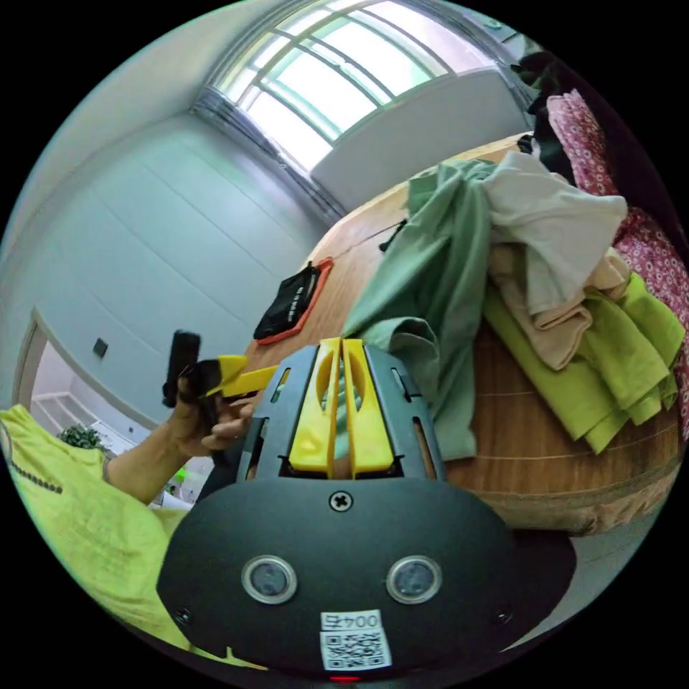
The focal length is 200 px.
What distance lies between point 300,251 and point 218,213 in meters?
0.942

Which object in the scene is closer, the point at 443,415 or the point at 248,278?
the point at 443,415

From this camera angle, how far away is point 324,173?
1787 mm

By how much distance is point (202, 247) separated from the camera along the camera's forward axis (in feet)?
4.331

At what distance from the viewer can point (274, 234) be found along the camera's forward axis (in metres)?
1.810

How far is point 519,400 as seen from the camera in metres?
0.169

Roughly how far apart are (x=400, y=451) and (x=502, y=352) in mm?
237

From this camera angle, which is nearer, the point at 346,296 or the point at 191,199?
the point at 346,296

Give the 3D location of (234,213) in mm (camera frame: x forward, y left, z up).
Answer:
(1522, 1085, 1317)

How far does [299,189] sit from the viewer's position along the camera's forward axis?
1951mm

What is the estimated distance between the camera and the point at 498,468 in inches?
5.78

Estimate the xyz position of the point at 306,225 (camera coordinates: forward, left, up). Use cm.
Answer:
(209.3, 46.1, 145.0)

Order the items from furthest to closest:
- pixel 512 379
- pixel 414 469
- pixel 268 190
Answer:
pixel 268 190 > pixel 512 379 > pixel 414 469

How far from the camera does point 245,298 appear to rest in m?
1.568

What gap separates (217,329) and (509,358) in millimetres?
1691

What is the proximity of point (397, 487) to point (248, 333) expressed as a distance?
67.37 inches

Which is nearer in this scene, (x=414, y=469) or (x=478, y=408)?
(x=414, y=469)

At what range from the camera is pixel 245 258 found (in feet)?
5.226

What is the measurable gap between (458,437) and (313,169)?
273.3cm

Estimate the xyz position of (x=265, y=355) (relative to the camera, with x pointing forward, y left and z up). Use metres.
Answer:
(0.769, 0.319, -0.024)

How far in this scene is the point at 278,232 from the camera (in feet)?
6.035

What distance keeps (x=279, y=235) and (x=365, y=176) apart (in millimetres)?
1130

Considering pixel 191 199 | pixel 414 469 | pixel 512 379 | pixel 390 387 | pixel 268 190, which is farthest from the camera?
pixel 268 190
